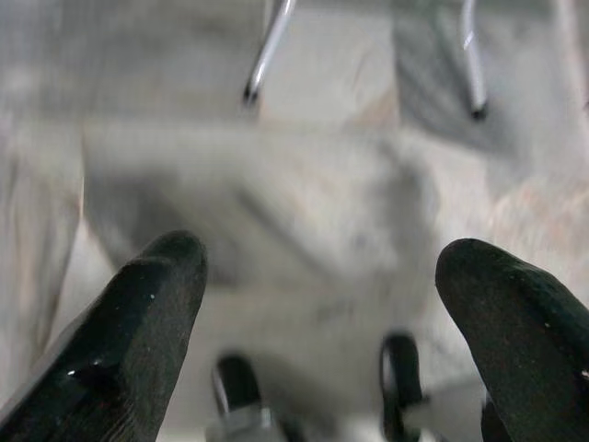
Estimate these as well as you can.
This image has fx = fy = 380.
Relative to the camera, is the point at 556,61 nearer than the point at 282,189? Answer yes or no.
No.
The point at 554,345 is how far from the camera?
Approximately 6.1 centimetres.
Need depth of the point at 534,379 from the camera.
Approximately 6.5 centimetres.
